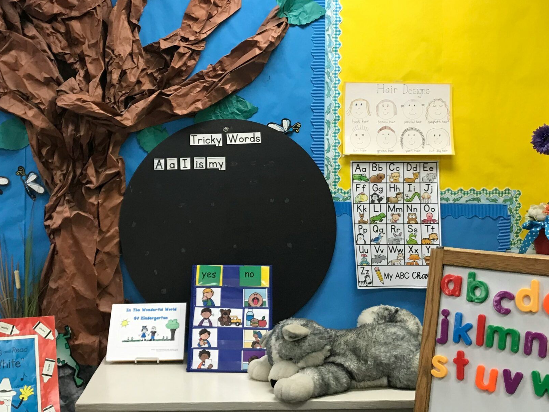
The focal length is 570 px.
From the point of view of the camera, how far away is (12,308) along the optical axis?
1.95 meters

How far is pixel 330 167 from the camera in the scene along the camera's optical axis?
6.88ft

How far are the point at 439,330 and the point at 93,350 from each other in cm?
118

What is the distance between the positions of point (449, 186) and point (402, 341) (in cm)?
65

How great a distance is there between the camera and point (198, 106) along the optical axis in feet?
6.51

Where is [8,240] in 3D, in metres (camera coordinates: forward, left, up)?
(1.97, 0.93, -0.12)

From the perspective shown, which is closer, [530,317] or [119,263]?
[530,317]

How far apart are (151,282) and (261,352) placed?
462 millimetres

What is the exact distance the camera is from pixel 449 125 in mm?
2123

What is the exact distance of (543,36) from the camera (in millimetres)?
2168

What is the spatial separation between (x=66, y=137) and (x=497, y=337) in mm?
1445

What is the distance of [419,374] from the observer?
1427 mm

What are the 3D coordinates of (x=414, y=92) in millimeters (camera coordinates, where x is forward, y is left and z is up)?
(2112, -514, 418)

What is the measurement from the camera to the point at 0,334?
1.36 m

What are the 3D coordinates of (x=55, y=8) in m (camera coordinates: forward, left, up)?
(1.90, 0.75, 0.68)

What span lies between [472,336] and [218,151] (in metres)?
1.06

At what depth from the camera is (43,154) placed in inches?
76.0

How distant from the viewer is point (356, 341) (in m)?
1.81

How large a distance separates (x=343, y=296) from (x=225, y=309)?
0.45 m

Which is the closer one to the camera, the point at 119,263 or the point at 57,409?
the point at 57,409

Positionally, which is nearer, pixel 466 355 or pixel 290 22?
pixel 466 355
